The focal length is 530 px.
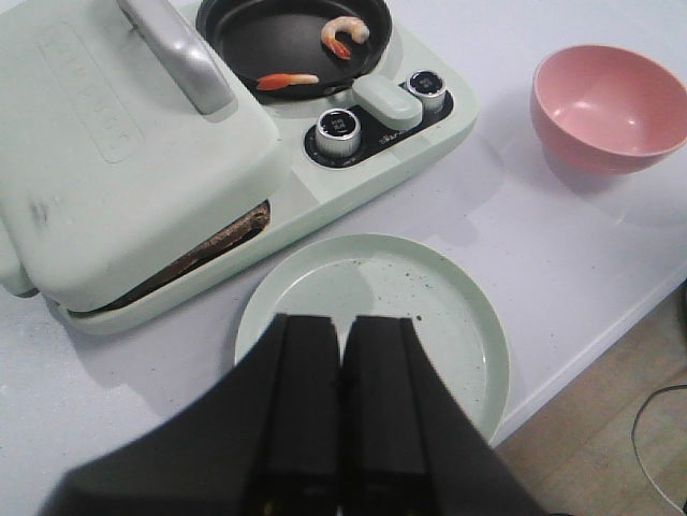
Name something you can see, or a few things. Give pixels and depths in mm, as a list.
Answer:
- green plate (462, 324): 389 mm

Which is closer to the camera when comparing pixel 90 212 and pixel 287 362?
pixel 287 362

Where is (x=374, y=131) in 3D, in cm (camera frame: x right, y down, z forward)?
(2.3, -8.0, 40.6)

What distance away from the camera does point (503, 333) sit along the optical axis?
369 millimetres

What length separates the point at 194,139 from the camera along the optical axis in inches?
12.41

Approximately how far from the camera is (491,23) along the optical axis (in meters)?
0.59

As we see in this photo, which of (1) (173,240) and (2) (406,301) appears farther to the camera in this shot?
(2) (406,301)

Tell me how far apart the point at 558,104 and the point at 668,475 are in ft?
2.87

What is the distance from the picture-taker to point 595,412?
42.10 inches

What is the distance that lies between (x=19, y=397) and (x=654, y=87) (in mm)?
551

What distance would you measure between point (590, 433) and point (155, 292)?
99.9 centimetres

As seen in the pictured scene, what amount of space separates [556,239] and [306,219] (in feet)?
0.69

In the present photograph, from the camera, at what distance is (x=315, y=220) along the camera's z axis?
388 millimetres

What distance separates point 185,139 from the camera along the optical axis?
12.45 inches

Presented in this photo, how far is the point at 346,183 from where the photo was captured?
0.39 meters

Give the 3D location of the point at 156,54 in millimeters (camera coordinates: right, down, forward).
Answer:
(-122, -118, 347)

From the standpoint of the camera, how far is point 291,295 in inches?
15.49

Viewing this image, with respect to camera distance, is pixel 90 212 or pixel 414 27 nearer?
pixel 90 212
